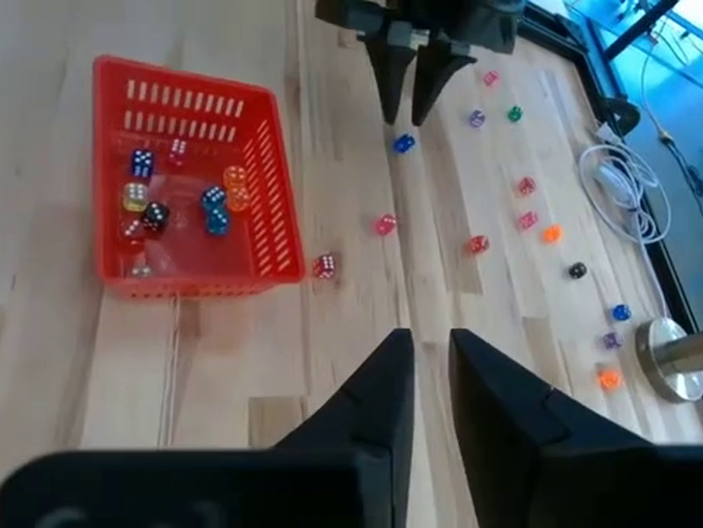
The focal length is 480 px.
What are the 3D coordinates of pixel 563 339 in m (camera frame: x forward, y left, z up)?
(0.468, -0.217, -0.077)

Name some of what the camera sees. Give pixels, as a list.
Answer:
- red mesh basket (185, 185)

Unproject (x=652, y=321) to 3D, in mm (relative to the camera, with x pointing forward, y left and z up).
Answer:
(529, -355, -68)

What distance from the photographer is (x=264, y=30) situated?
463 millimetres

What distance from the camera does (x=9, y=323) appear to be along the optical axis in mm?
274

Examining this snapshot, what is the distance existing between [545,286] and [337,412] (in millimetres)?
472

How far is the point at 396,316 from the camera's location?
0.39 meters

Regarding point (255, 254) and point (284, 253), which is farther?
point (255, 254)

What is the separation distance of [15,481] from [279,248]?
289 mm

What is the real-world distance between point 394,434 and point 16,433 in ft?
0.88

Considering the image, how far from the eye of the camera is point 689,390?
50.2 centimetres

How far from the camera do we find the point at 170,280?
10.37 inches

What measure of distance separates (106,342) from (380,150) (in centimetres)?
29.1

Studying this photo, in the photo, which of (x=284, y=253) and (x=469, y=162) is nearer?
(x=284, y=253)

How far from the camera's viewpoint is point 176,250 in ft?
1.08

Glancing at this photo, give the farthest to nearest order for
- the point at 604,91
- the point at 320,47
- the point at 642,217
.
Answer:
the point at 604,91 → the point at 642,217 → the point at 320,47

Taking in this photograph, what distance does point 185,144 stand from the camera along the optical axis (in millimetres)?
352

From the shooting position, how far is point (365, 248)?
0.41 m
